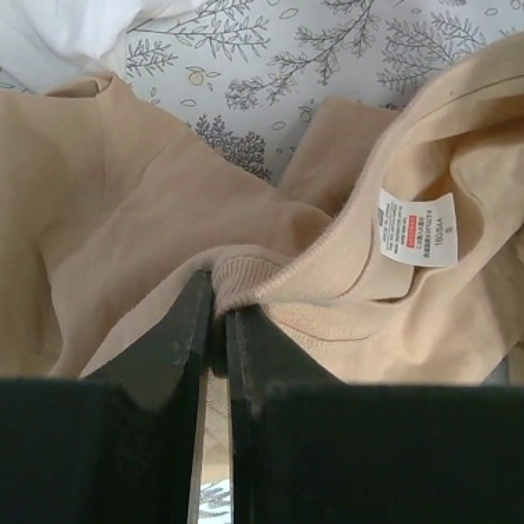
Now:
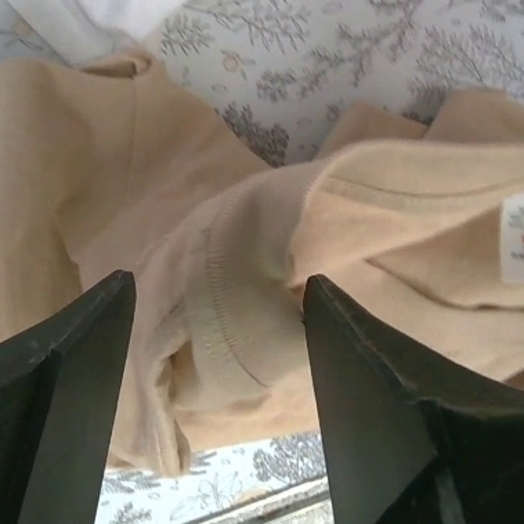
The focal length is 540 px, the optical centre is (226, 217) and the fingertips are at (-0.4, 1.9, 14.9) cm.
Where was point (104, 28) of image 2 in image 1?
[67, 57]
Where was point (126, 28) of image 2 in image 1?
[85, 51]
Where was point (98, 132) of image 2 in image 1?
[68, 152]
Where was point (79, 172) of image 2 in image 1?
[55, 194]
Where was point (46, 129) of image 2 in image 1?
[14, 153]
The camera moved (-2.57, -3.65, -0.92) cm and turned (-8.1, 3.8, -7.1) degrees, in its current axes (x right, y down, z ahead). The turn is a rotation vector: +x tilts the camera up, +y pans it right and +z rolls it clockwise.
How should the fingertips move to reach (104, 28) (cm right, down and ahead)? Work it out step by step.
Match in image 1: (67, 57)
Lens distortion: small
Without the rotation = (67, 57) rotated by (8.1, -3.8, 7.1) degrees = (45, -58)
Parallax in y = -58 - 28 = -86 px
Pixels from centre = -58 - 217 = -275 px
Depth = (focal length * move down - pixels from centre * move ahead) / parallax = (540 * (-3.65) - (-275) * (-0.92)) / (-86) = (-1971 - 253) / (-86) = -2224 / (-86) = 25.9 cm
Right of the camera = (x - centre x) * depth / focal length = (104 - 226) * 25.9 / 540 = -5.9 cm
Down from the camera = (y - centre y) * depth / focal length = (28 - 217) * 25.9 / 540 = -9.1 cm
From the fingertips = (right, down, depth) - fingertips = (-5.9, -9.1, 25.9) - (-0.4, 1.9, 14.9) = (-5.5, -11.0, 11.0) cm
Between the fingers? no
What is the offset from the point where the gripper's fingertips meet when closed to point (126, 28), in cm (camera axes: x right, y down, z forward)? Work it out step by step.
Match in image 1: (85, 51)
Lens distortion: small
Without the rotation = (85, 51) rotated by (8.1, -3.8, 7.1) degrees = (65, -61)
Parallax in y = -61 - 28 = -89 px
Pixels from centre = -61 - 217 = -278 px
Depth = (focal length * move down - pixels from centre * move ahead) / parallax = (540 * (-3.65) - (-278) * (-0.92)) / (-89) = (-1971 - 255.76) / (-89) = -2226.76 / (-89) = 25.0 cm
Right of the camera = (x - centre x) * depth / focal length = (126 - 226) * 25.0 / 540 = -4.6 cm
Down from the camera = (y - centre y) * depth / focal length = (28 - 217) * 25.0 / 540 = -8.8 cm
From the fingertips = (right, down, depth) - fingertips = (-4.6, -8.8, 25.0) - (-0.4, 1.9, 14.9) = (-4.2, -10.7, 10.1) cm
Between the fingers? no
